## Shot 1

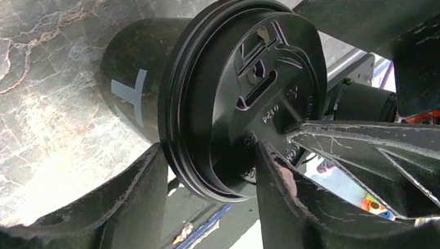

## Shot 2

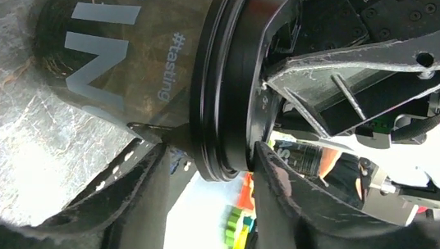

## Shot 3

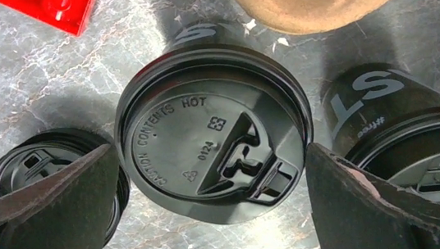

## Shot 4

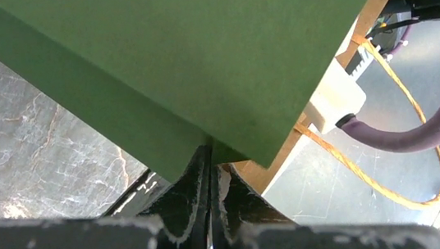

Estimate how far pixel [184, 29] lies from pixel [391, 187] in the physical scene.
About 58.7 centimeters.

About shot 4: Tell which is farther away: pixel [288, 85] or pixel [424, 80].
Pixel [424, 80].

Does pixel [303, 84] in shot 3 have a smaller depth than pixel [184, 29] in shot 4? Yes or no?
No.

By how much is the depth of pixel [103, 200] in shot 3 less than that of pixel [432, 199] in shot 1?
3.2 centimeters.

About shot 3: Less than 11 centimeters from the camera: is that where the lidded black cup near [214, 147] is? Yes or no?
No.

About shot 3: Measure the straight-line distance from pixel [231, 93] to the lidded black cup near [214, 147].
About 2.7 centimeters.

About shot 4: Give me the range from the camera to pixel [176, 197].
About 9.1 centimeters.

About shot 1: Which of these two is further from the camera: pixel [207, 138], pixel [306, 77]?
Pixel [306, 77].

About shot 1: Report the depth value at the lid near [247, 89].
About 14.2 centimeters.

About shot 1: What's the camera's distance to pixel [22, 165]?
About 18.6 centimeters.

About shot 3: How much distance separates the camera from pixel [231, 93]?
About 13.5 centimeters.

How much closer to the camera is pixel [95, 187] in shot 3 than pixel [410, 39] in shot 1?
7.1 centimeters.

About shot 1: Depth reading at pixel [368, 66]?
About 48.1 centimeters.

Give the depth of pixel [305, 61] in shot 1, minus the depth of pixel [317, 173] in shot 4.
-32.6 centimeters.

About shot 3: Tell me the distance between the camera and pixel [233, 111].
About 14.0 centimeters.

